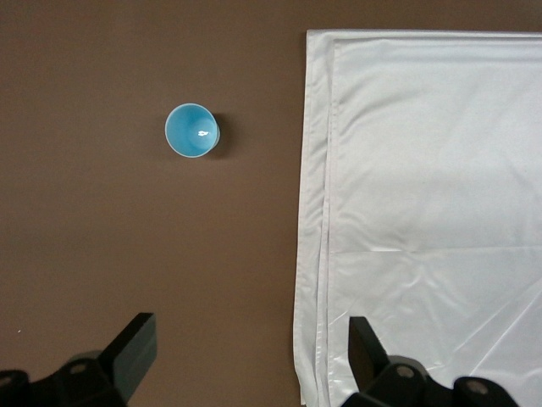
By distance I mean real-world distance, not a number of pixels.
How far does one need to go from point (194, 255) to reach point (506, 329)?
592 mm

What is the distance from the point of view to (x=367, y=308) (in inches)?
23.60

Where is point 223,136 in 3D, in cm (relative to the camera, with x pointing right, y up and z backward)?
(-8.4, 11.9, -55.5)

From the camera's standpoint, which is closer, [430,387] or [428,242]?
[430,387]

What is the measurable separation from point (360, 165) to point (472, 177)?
0.195 metres

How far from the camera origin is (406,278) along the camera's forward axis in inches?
23.24

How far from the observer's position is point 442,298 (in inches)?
23.49

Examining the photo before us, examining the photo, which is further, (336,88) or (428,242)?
(428,242)

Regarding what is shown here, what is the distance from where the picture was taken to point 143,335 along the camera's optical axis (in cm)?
13.7

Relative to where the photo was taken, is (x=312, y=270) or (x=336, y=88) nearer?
(x=336, y=88)

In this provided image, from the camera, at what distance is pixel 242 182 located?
0.567 meters

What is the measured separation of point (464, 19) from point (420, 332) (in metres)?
0.542

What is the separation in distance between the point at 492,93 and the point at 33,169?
0.789 metres

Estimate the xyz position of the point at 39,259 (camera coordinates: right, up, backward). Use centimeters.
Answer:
(-42.6, -9.4, -59.1)

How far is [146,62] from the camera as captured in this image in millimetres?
536

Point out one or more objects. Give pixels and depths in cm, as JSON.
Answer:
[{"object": "blue cup", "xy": [192, 130], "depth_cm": 55.2}]

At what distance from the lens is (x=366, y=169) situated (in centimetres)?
55.9

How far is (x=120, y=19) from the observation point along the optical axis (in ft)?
1.725
